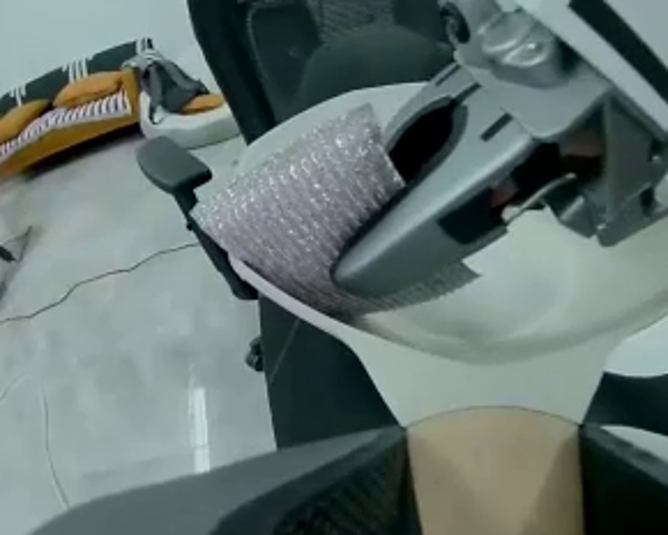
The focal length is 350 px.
Query: Which is nearer to us in this shot, the point at x=395, y=531 or the scrubber at x=305, y=194?
Result: Of the point at x=395, y=531 and the scrubber at x=305, y=194, the one in front from the camera's view is the point at x=395, y=531.
Query: Which is nearer to us in this shot, the point at x=383, y=77 or the point at x=330, y=19?
Result: Of the point at x=383, y=77 and the point at x=330, y=19, the one in front from the camera's view is the point at x=330, y=19.
Query: Which is nearer to us in this shot, the point at x=491, y=492 or the point at x=590, y=187?
Result: Of the point at x=491, y=492 and the point at x=590, y=187, the one in front from the camera's view is the point at x=491, y=492.
Query: Which is nearer to us in this shot, the point at x=388, y=457 or the point at x=420, y=261?
Result: Of the point at x=388, y=457 and the point at x=420, y=261, the one in front from the camera's view is the point at x=388, y=457.
Query: what's the real distance the scrubber at x=305, y=194 to the point at x=491, y=492
Measure in cm.
Result: Between the scrubber at x=305, y=194 and the point at x=491, y=492, the distance is 11.8 cm.
